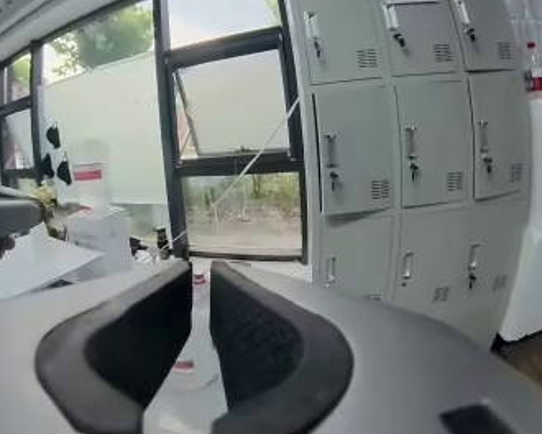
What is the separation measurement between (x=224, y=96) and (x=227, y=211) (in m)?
0.857

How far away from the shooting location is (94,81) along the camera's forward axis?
1567 mm

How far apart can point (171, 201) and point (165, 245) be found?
1.177 feet

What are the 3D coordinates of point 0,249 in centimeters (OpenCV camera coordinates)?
(-25.1, 5.4, 16.0)

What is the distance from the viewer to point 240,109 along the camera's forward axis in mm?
1617

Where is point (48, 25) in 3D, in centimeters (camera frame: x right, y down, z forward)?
(-208.4, -173.2, 125.4)

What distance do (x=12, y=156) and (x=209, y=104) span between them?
269.0 cm

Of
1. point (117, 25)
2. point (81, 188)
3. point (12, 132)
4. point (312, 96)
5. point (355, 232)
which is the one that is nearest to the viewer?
point (312, 96)

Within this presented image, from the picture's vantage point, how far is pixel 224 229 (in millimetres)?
1935

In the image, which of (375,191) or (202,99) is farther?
(202,99)

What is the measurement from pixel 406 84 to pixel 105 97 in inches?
83.68

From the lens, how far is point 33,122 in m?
1.685

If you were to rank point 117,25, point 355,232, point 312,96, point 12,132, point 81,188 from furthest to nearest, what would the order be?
point 12,132
point 117,25
point 81,188
point 355,232
point 312,96

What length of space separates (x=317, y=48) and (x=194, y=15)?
1303 millimetres

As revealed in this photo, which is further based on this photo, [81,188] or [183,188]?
[183,188]

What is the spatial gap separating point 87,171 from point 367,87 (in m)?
1.527

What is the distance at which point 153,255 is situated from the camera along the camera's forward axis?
71.85 inches

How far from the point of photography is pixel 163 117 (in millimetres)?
1545

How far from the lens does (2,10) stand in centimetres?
93.9

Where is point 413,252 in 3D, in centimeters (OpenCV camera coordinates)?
(53.4, 15.1, 96.0)

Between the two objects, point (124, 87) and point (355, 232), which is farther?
point (124, 87)

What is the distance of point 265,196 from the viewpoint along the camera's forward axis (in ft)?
5.971

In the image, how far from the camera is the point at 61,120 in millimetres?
1728
